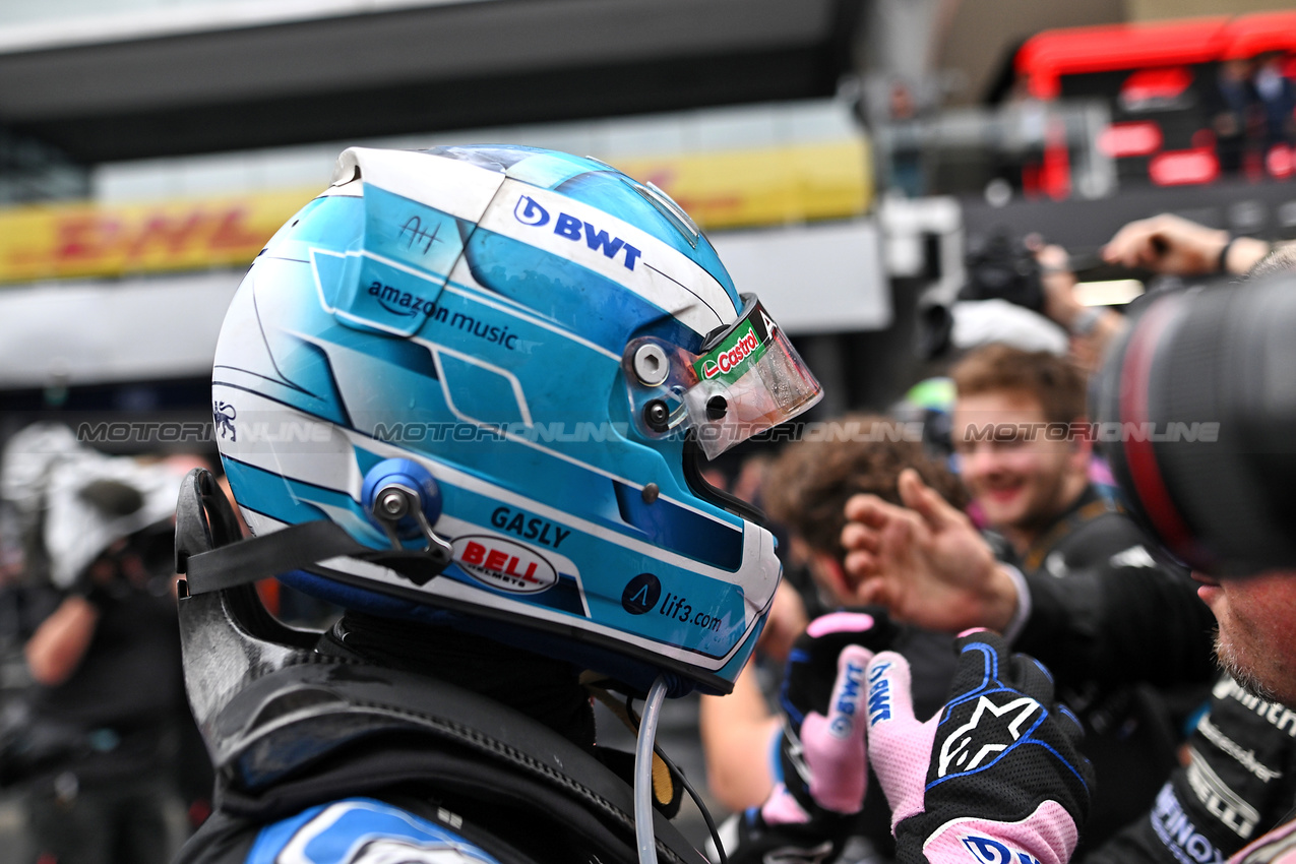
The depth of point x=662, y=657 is 67.5 centimeters.
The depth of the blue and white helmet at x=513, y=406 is 63.3 centimeters.
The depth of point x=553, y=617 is 64.8 centimeters.
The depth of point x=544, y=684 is 67.0 centimeters.
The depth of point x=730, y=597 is 69.3 centimeters.
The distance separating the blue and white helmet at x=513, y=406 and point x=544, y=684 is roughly 15.6 centimeters.
